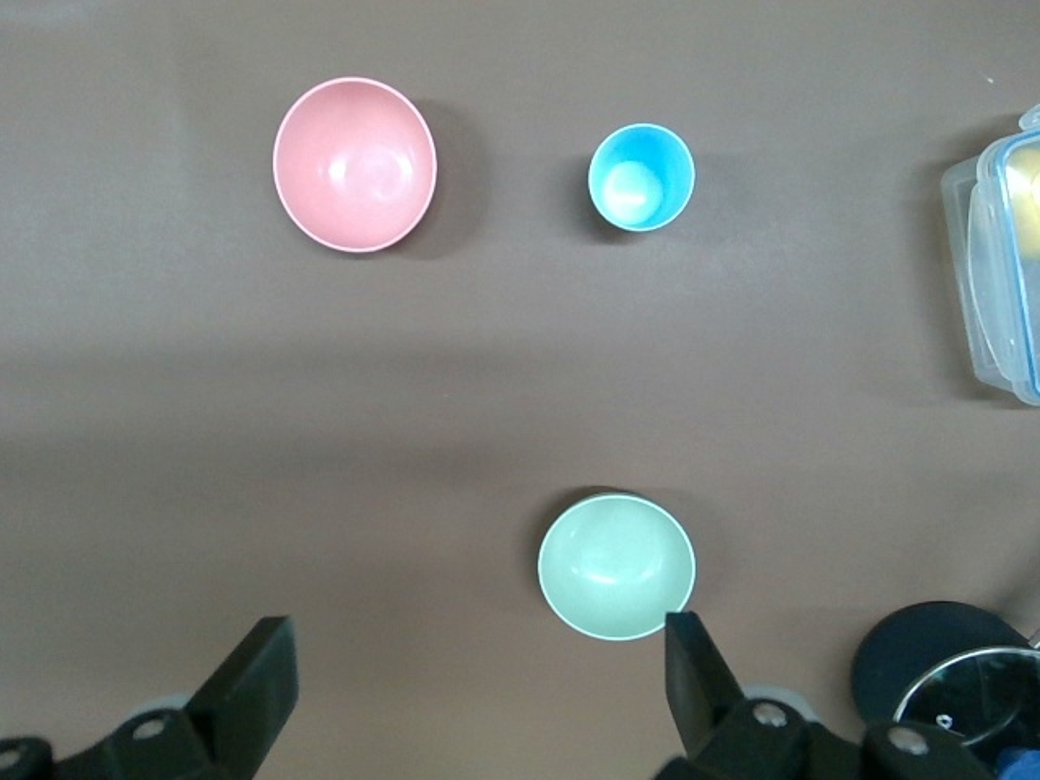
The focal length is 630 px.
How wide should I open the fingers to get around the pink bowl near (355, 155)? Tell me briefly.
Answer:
Somewhere near 0.134 m.
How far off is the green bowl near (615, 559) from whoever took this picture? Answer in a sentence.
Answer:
That's 0.589 m.
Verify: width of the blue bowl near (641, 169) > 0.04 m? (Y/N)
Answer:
Y.
